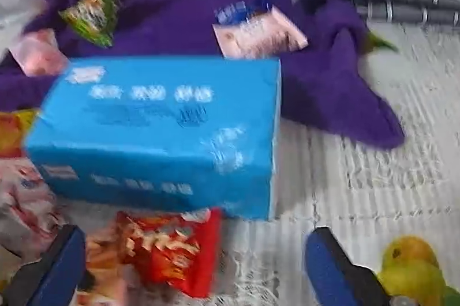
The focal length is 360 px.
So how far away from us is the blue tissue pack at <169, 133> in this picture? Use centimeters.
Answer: 19.1cm
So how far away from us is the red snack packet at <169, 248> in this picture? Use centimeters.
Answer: 18.3cm
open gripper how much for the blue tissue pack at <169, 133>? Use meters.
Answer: 0.099m
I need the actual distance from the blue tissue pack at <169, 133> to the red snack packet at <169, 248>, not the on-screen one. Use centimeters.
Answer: 6.2cm
